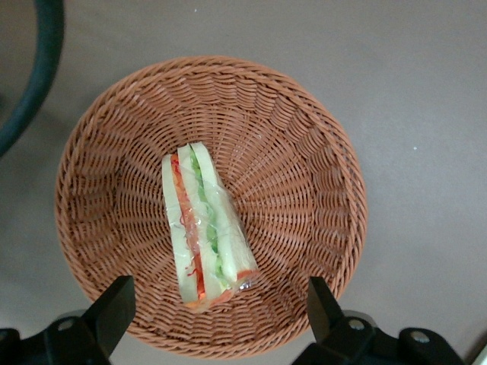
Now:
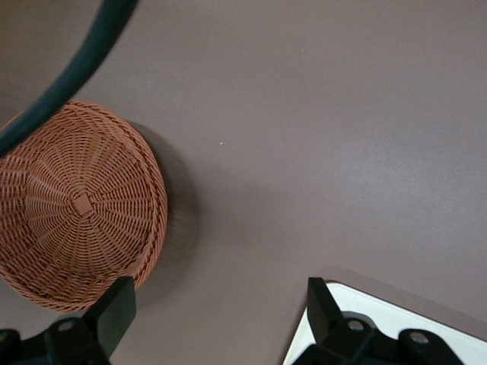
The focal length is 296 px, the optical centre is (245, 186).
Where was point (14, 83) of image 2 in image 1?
[105, 12]
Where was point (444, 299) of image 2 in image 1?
out of view
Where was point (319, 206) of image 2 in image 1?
out of view
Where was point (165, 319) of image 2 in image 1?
[296, 355]
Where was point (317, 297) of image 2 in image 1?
on the gripper
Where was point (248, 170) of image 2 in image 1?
[442, 187]
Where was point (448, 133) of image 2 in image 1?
out of view
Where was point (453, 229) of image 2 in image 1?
out of view
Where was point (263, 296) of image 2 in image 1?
hidden
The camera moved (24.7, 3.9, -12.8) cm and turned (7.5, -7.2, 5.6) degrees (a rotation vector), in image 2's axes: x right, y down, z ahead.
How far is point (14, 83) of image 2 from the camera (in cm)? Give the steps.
Match in image 1: (105, 12)
Lens distortion: small
Corrected for the turn = (105, 12) rotated by (-7.5, 7.2, -5.6) degrees = (142, 79)
Shift in x = 142 - 14 = 128 px
Pixels from centre = 142 - 245 = -103 px
Depth = (focal length × move right - pixels from centre × move ahead) / shift = (296 × 24.7 - (-103) × (-12.8)) / 128 = (7311.2 - 1318.4) / 128 = 5992.8 / 128 = 46.8 cm
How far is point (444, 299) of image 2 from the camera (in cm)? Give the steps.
Match in image 1: out of view, so can't triangulate
Depth ≈ 38.2 cm
